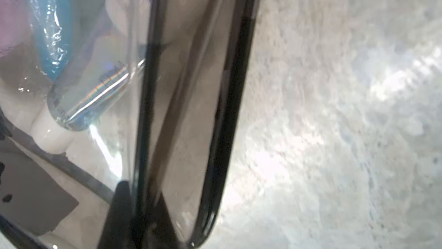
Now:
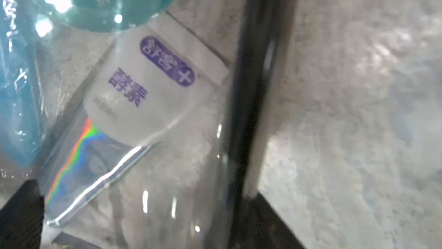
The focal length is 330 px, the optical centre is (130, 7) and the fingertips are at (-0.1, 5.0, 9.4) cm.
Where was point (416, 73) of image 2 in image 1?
[367, 29]
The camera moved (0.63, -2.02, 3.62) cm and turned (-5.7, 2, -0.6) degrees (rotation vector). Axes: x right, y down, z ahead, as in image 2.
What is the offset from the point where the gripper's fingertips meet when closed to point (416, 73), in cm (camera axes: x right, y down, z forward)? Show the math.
Match in image 1: (367, 29)
Lens distortion: small
Without the rotation = (367, 29) rotated by (5.7, -2, 0.6) degrees = (349, -2)
Shift in y = -2 - 73 = -75 px
Pixels from centre = -2 - 7 = -9 px
Depth = (focal length * move down - pixels from centre * move ahead) / shift = (330 * (-2.02) - (-9) * 3.62) / (-75) = (-666.6 - (-32.58)) / (-75) = -634.02 / (-75) = 8.5 cm
Right of the camera = (x - centre x) * depth / focal length = (416 - 130) * 8.5 / 330 = 7.4 cm
Down from the camera = (y - centre y) * depth / focal length = (73 - 7) * 8.5 / 330 = 1.7 cm
From the fingertips = (right, down, depth) - fingertips = (7.4, 1.7, 8.5) - (-0.1, 5.0, 9.4) = (7.5, -3.3, -0.9) cm
Between the fingers? no
